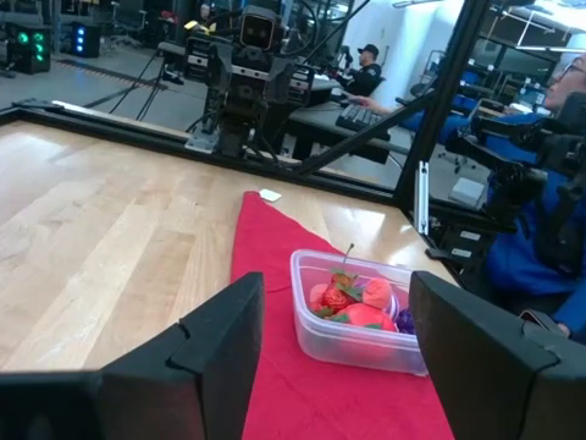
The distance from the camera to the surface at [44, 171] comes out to 54 cm.
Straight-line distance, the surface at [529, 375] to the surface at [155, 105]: 334 cm.
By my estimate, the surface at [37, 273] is 36 cm from the camera.
